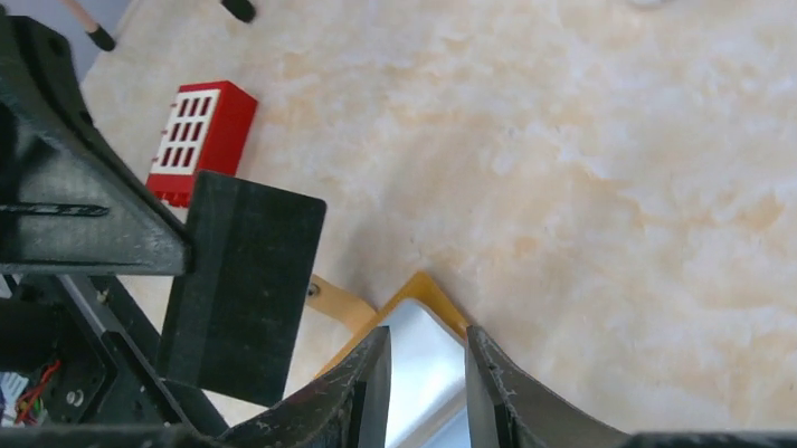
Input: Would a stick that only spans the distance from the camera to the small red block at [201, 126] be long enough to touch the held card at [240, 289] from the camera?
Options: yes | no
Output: yes
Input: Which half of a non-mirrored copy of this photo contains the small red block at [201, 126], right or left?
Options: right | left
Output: left
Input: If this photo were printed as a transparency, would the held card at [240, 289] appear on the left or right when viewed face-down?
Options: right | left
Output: right
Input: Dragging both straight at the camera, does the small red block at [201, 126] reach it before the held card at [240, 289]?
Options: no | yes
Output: no
